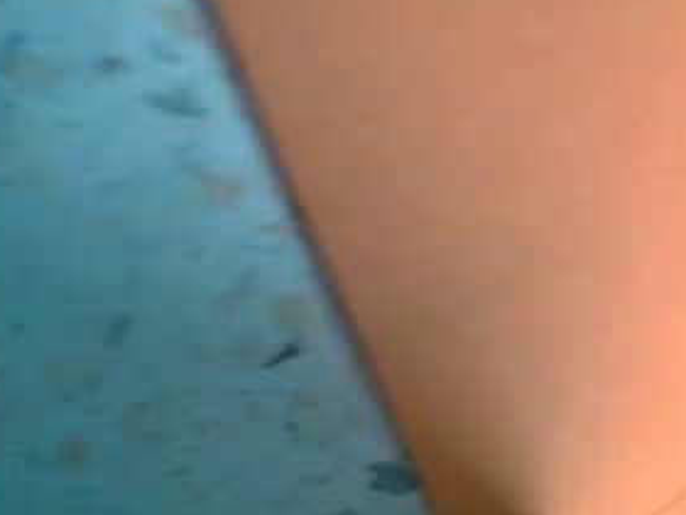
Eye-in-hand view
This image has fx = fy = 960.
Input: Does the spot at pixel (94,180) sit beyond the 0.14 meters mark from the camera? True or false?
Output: false
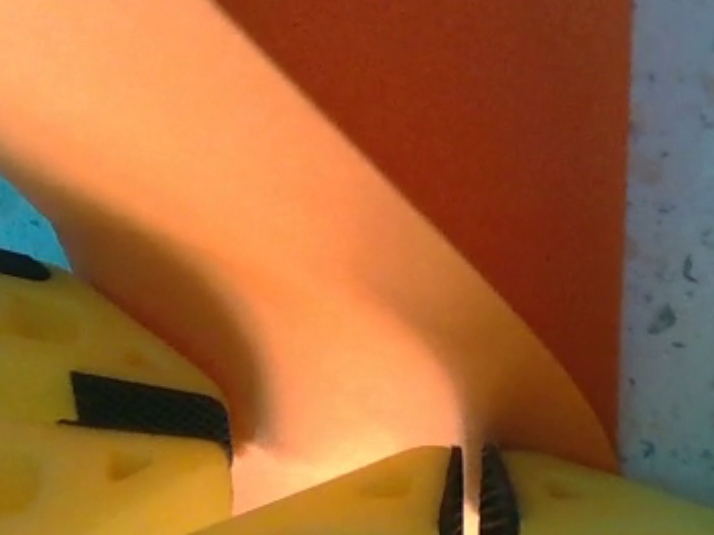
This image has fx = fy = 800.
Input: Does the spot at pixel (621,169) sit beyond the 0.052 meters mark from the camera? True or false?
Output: true
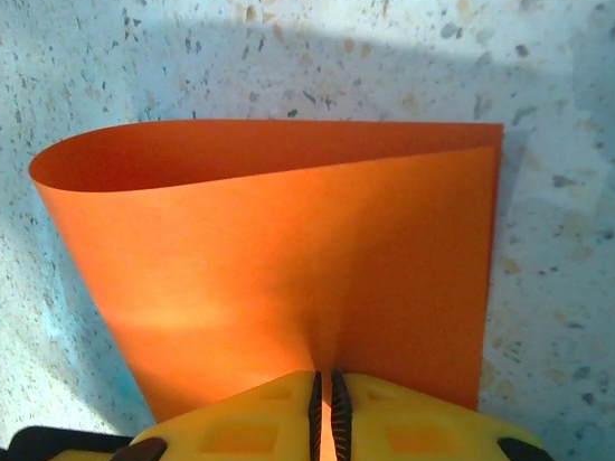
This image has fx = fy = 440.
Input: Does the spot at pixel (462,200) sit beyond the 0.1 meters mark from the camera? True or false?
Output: false
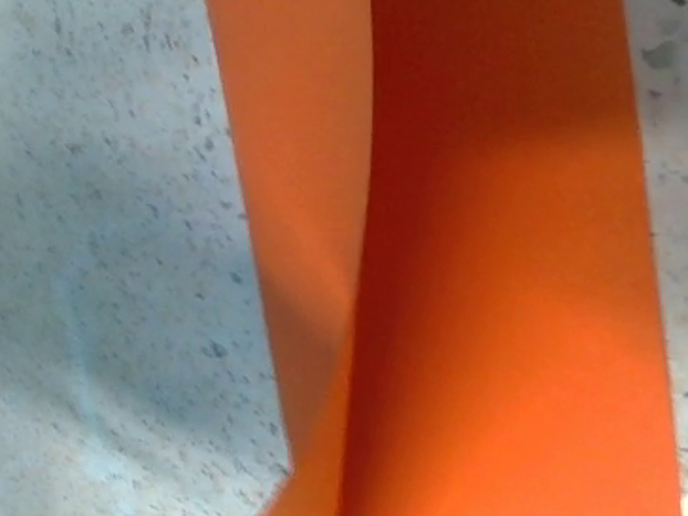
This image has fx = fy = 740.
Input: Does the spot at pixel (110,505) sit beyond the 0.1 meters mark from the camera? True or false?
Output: true
